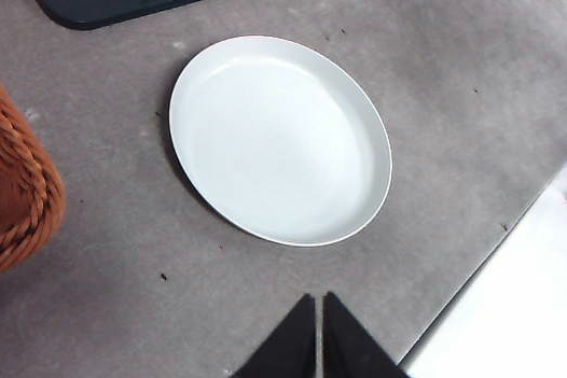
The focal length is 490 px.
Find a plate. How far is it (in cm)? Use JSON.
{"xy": [281, 143], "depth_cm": 39.8}
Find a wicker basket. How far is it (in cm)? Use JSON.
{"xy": [15, 190], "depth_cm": 25.4}
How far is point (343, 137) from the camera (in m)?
0.429
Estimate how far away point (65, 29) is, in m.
0.358
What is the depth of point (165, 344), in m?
0.301
